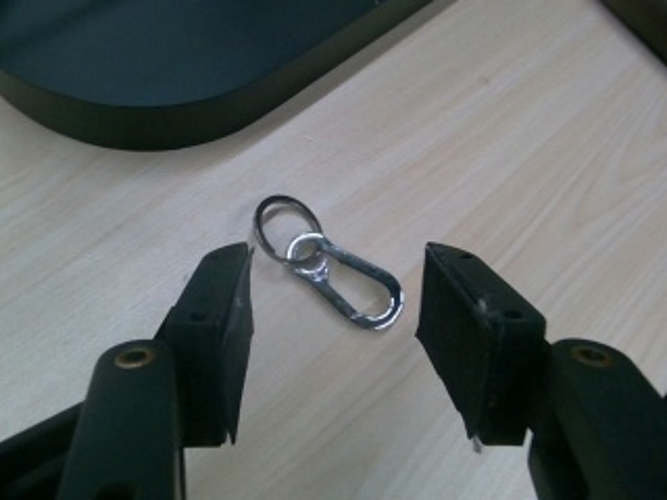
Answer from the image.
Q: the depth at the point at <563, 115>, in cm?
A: Approx. 23.6 centimetres
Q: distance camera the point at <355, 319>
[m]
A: Approx. 0.170 metres
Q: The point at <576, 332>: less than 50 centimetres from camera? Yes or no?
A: Yes
